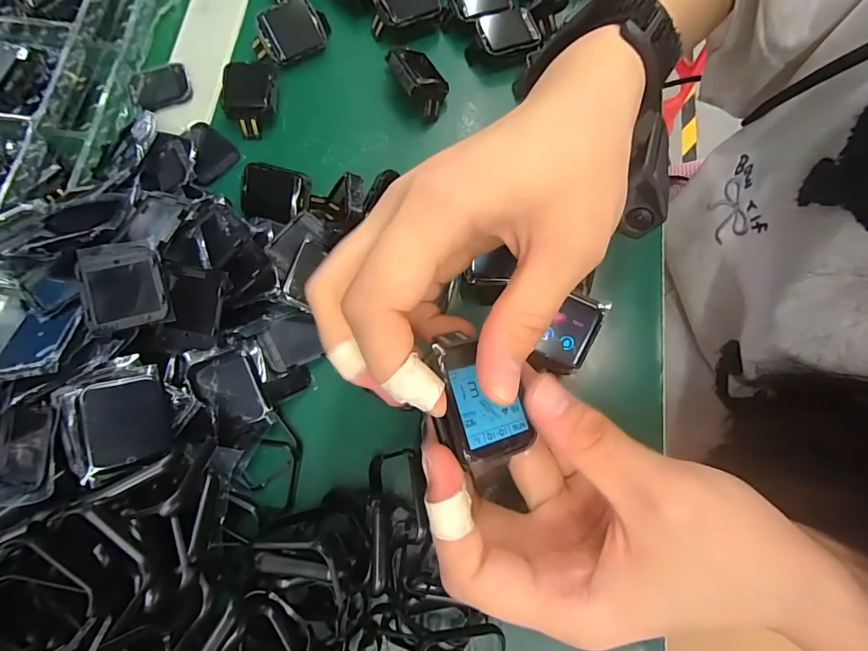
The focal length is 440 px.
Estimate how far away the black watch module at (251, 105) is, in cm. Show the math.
Edge pixels: (248, 62), (248, 139)
Real span ≈ 5.1 cm
Span in the image = 139 - 62 = 77 px
Distance = focal length * real span / span in the image = 440 * 5.1 / 77 = 29.1 cm
